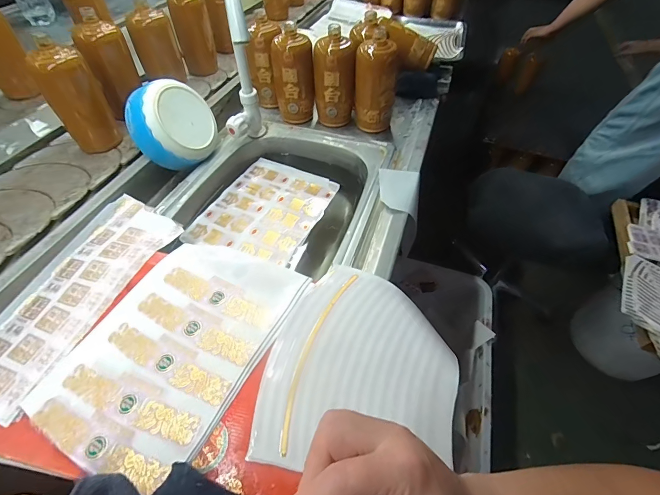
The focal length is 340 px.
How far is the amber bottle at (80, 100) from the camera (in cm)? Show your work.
Edges: (36, 34), (108, 151)
Actual size ~ 23.9 cm
Apparent size = sqrt((108 - 36)**2 + (151 - 34)**2) = 137 px
Depth = focal length * actual size / apparent size = 340 * 23.9 / 137 = 59.3 cm
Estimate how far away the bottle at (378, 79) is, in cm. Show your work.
Edges: (377, 26), (375, 133)
Actual size ~ 21.4 cm
Apparent size = sqrt((377 - 375)**2 + (133 - 26)**2) = 107 px
Depth = focal length * actual size / apparent size = 340 * 21.4 / 107 = 68.0 cm
